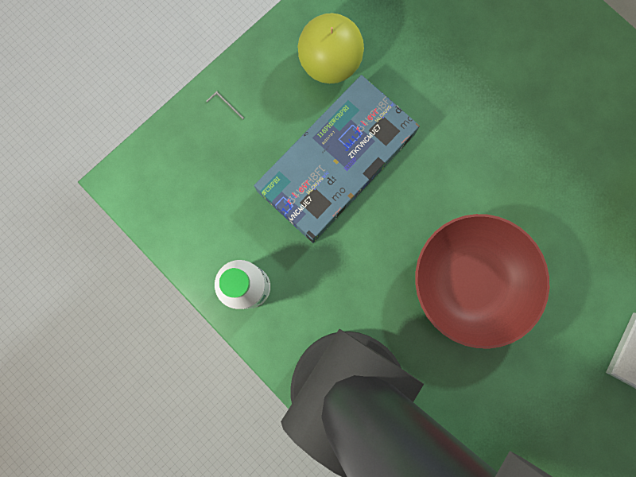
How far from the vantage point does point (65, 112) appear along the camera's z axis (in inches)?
57.50

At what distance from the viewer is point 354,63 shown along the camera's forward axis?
60.7 centimetres

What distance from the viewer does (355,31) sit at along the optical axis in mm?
598

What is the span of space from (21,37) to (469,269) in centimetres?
151.6

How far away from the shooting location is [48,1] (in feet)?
4.945

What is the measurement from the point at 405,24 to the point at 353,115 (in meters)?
0.163

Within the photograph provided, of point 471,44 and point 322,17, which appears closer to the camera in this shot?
point 322,17

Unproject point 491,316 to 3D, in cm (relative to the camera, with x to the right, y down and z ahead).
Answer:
(21.0, 9.4, 60.9)

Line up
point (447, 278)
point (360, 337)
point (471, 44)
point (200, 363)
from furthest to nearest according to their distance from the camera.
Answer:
1. point (200, 363)
2. point (471, 44)
3. point (447, 278)
4. point (360, 337)

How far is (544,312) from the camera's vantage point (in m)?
0.617

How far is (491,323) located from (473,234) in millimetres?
110

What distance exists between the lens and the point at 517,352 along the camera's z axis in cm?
61.1

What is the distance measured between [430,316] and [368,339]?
0.076m

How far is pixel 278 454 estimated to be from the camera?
52.50 inches

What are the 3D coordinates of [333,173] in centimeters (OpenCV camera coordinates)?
(1.9, -7.8, 60.4)

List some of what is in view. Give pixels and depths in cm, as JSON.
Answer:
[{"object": "box", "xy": [336, 158], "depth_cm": 60.7}, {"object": "bottle", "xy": [242, 285], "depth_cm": 50.7}]

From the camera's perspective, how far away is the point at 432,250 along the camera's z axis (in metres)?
0.602

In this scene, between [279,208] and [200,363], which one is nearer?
[279,208]
